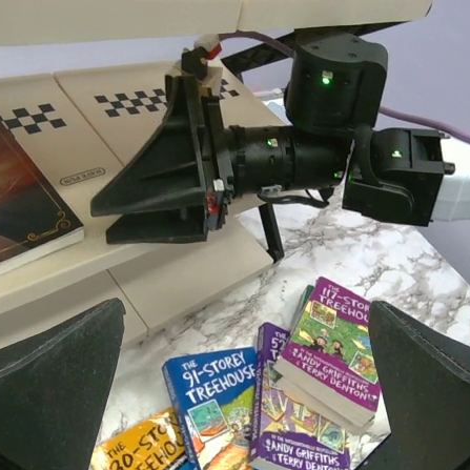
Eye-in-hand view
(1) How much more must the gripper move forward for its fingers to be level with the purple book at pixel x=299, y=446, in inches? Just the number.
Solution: 2.2
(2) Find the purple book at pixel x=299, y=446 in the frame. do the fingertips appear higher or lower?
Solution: higher
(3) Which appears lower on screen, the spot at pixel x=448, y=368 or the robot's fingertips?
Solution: the spot at pixel x=448, y=368
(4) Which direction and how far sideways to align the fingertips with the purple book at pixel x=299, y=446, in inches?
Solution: 1.9 right
